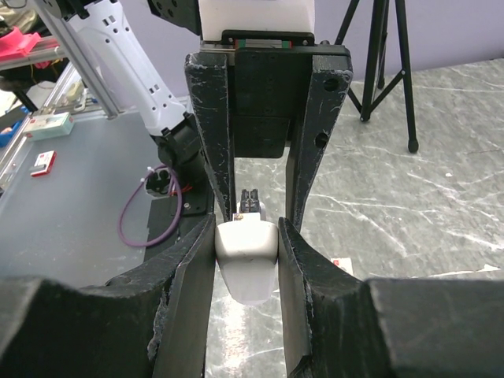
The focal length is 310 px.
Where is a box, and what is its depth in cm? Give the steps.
Location: (46, 126)
Endpoints: (24, 129), (73, 122)
Size in the image = √((73 − 24)² + (129 − 122)²) = 49 px
Real size ≈ 12.6 cm
Distance from the camera = focal length × real size / size in the image = 310 × 12.6 / 49 = 79.7 cm
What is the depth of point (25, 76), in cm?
125.4
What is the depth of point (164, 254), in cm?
9.8
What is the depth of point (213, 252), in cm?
13.2
